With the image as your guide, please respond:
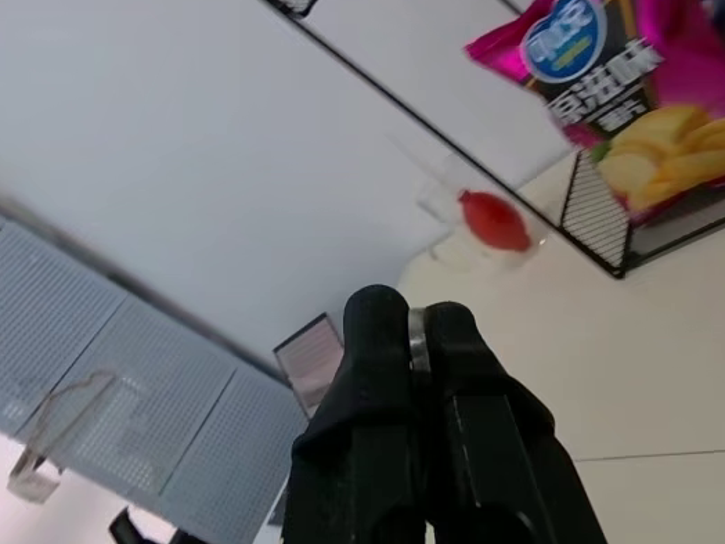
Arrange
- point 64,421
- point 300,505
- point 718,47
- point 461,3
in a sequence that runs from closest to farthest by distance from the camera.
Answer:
point 300,505, point 718,47, point 461,3, point 64,421

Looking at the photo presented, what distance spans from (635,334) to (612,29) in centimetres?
19.4

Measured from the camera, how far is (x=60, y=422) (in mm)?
1294

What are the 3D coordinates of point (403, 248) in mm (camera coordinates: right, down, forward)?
(69, -39, 925)

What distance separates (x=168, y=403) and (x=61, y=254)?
48.9 cm

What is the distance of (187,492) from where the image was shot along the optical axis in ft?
4.529

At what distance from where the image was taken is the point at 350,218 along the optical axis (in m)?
0.923

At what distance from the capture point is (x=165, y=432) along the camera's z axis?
4.604ft

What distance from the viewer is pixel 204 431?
145.1cm

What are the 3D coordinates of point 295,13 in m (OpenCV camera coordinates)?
(-0.043, -0.168, 0.358)

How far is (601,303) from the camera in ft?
1.392

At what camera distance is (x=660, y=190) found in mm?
372

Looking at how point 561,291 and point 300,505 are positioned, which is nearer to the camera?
point 300,505

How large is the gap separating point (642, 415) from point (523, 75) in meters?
0.232

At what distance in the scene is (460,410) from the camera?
2.65 inches

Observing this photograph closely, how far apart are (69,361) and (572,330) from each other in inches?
50.95

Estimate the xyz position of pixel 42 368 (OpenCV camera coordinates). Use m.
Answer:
(-0.786, 0.238, 1.313)

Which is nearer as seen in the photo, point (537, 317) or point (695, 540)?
point (695, 540)

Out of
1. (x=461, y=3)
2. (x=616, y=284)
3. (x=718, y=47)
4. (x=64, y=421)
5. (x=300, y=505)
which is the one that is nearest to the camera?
(x=300, y=505)

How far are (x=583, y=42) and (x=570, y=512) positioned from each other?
0.342m

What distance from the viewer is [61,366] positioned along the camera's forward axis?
1.334m

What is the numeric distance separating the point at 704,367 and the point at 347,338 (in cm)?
29.7

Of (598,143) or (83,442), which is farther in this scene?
(83,442)
